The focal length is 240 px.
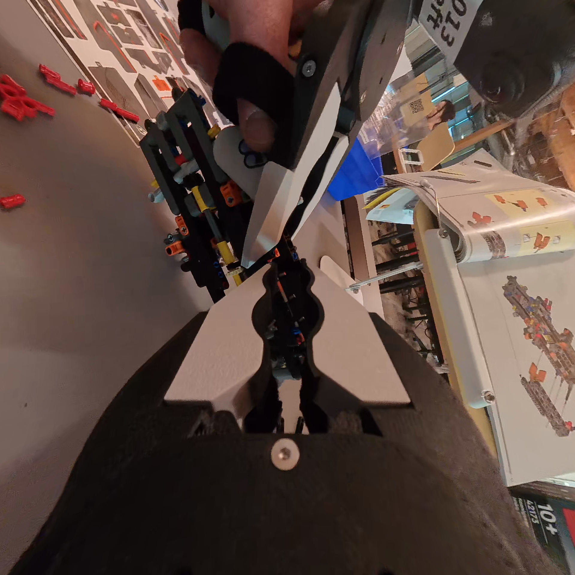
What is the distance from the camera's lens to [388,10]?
0.102m

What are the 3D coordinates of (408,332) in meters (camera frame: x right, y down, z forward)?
(1.953, 0.720, 3.879)

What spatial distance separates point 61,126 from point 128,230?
3.00 inches

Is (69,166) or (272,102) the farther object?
(69,166)

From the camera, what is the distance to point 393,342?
8.1cm

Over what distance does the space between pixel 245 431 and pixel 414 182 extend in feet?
1.281

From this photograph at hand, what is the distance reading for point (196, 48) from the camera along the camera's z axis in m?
0.134

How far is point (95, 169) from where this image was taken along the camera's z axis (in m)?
0.174

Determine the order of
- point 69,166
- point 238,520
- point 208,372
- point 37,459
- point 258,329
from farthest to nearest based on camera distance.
point 69,166 → point 37,459 → point 258,329 → point 208,372 → point 238,520

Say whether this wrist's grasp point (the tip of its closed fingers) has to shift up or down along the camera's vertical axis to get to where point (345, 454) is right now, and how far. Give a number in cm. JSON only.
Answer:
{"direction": "down", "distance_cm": 4.9}

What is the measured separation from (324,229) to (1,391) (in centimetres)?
42.8

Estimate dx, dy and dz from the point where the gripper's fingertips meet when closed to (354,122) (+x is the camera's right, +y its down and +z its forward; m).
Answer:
(0.042, -0.089, -0.001)

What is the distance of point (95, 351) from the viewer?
0.150 meters

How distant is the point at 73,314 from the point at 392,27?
23.0 cm

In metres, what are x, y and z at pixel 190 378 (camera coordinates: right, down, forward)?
(-0.028, 0.026, 0.069)

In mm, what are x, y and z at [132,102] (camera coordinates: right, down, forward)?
(-133, -159, 207)

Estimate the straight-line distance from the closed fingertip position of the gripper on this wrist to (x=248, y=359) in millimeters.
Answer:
87

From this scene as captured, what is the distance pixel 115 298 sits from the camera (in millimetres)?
165

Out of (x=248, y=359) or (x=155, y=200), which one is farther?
(x=155, y=200)

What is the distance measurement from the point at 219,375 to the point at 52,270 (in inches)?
5.69

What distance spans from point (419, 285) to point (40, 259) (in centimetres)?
221.6

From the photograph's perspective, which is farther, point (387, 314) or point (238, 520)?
point (387, 314)

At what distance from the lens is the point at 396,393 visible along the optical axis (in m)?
0.065

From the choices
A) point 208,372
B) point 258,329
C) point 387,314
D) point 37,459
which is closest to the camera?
point 208,372

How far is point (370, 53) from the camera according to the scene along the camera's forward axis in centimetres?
10.8

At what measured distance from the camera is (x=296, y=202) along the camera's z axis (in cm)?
13.8

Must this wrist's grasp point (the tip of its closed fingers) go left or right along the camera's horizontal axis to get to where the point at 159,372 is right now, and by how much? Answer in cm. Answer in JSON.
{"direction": "left", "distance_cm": 3.8}
